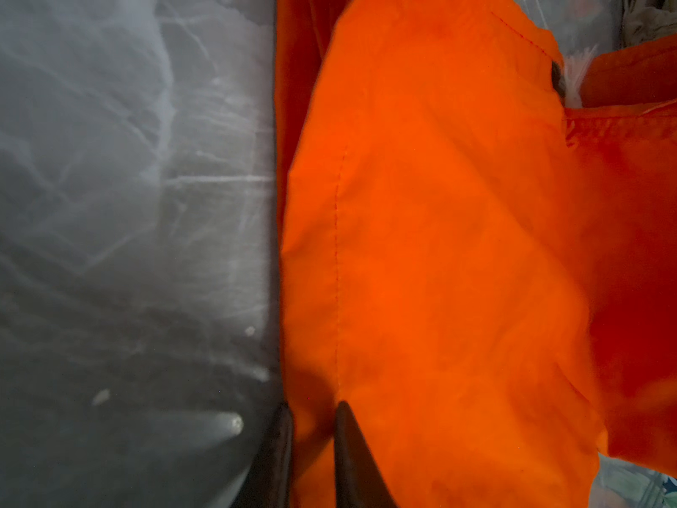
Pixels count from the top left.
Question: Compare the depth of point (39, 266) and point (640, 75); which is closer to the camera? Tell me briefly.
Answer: That would be point (39, 266).

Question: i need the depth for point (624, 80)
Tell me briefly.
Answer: Point (624, 80) sits about 22.3 cm away.

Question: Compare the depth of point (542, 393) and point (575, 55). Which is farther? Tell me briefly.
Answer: My answer is point (575, 55).

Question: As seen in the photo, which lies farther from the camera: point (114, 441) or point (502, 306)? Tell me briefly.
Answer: That's point (502, 306).

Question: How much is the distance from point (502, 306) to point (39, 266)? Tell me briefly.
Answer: 17.5 cm

